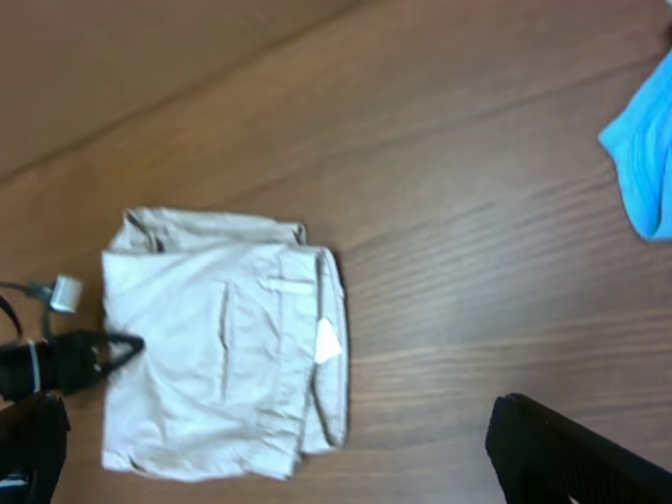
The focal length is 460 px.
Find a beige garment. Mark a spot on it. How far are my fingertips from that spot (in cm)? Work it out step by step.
Where the fingertips would meet: at (276, 417), depth ~ 9.5 cm
Beige garment: at (227, 403), depth ~ 49.3 cm
Ahead = object depth - fingertip depth = 49.3 - 9.5 = 39.8 cm
Right of the fingertips ~ -5.4 cm
Down from the fingertips ~ 13.2 cm
Distance = sqrt(ahead**2 + right**2 + down**2) = sqrt(39.8**2 + (-5.4)**2 + 13.2**2) = 42.3 cm
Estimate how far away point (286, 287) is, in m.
0.498
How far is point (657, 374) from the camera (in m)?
0.359
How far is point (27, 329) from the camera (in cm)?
68.8
